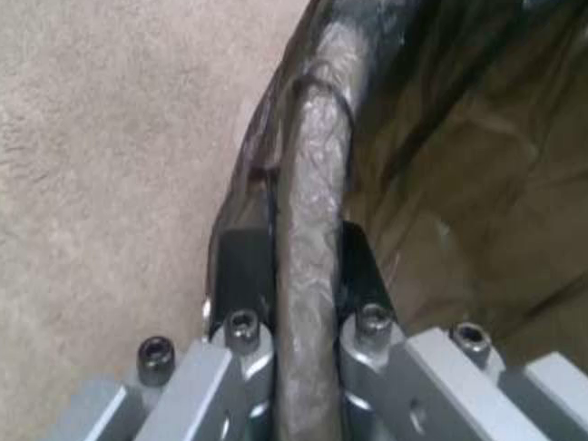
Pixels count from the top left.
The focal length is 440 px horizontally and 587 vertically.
How far does the spot at (361, 328) lie from the point of view of this shot? A rough figure will do. Write numbers in words. -> eleven centimetres
Tell me the distance between the camera and the spot at (271, 11). A rough figure will do. Write numbers in words. -> forty-seven centimetres
What is the depth value of the spot at (405, 374)? A rough figure will do. Write numbers in words. -> nine centimetres
Not the pixel distance, the real one: how far is the spot at (7, 199) from the spot at (126, 84)? A rough figure will do. Write numbers in words. -> eleven centimetres
Can you see whether the spot at (347, 4) or the spot at (7, 199) is farther from the camera? -> the spot at (7, 199)
Where along the depth axis is the spot at (126, 84), counting from the camera? A rough figure will do. Write numbers in words. -> thirty-four centimetres
